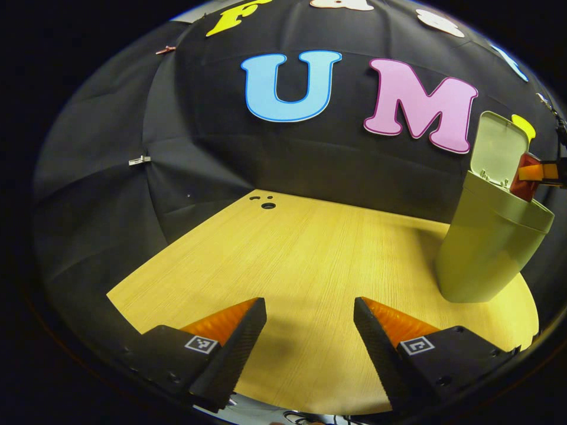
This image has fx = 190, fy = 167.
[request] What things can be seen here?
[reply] A table, a lidded bin, colorful cutout letters, black fabric and gripper fingers.
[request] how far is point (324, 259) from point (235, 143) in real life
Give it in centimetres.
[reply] roughly 54.5 centimeters
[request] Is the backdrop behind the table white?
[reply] No, it's black.
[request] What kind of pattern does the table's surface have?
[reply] A light wood grain.
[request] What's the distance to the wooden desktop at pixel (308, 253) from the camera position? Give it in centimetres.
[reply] roughly 44.8 centimeters
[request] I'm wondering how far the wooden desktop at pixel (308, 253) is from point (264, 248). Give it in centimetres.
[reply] roughly 11.1 centimeters
